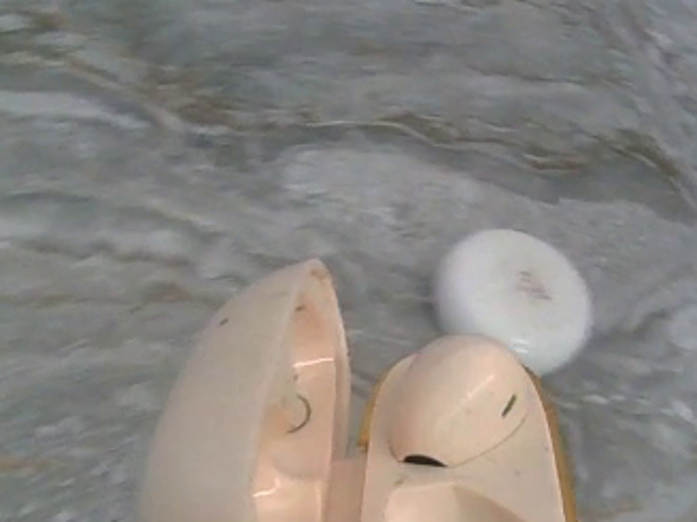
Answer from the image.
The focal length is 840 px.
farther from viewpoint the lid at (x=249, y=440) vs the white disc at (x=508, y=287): the white disc
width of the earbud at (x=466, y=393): 1.4 centimetres
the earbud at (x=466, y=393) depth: 8.4 centimetres
